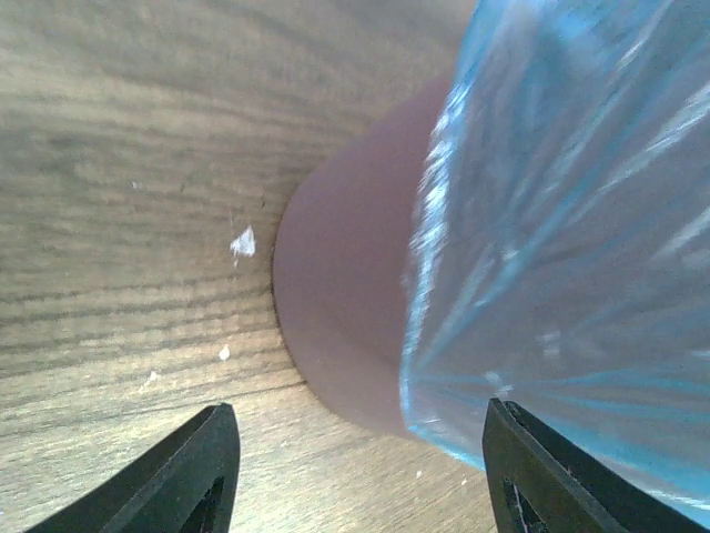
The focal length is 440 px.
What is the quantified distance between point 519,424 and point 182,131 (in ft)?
0.699

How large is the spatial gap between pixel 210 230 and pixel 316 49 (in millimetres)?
157

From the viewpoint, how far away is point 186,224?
216 mm

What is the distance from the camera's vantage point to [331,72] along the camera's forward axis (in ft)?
0.986

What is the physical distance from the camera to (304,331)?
0.707ft

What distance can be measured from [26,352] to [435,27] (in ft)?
1.312

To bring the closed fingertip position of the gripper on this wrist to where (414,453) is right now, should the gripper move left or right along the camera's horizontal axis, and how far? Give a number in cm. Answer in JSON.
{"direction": "right", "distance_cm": 3.5}

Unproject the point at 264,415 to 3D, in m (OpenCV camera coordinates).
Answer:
(-0.049, 0.075, 0.223)

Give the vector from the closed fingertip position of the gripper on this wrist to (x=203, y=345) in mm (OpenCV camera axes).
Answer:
(-76, 2, 115)

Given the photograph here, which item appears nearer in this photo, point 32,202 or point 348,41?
point 32,202

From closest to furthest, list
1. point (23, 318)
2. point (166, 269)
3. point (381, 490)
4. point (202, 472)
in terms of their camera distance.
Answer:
1. point (202, 472)
2. point (23, 318)
3. point (166, 269)
4. point (381, 490)

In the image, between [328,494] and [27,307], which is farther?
[328,494]

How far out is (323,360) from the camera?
0.694ft

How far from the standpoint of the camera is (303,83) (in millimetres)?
283

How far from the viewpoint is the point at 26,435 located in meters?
0.161

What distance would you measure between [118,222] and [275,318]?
90 mm

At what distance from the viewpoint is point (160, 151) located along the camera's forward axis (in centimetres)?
21.4

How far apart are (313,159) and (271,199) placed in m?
0.045

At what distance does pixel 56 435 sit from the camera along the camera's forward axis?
167mm

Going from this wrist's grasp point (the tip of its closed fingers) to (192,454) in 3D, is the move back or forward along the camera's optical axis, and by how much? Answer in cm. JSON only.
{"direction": "back", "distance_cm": 2.4}

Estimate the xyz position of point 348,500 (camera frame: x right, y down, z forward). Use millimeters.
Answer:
(-6, 131, 246)

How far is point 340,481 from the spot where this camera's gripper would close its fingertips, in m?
0.172

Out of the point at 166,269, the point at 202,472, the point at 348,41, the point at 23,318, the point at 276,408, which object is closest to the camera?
the point at 202,472

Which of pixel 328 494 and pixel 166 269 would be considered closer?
pixel 166 269

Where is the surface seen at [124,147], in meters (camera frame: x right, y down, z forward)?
(-0.111, -0.058, 0.203)

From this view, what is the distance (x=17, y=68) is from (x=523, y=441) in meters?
0.233

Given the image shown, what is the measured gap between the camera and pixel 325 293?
0.192 m
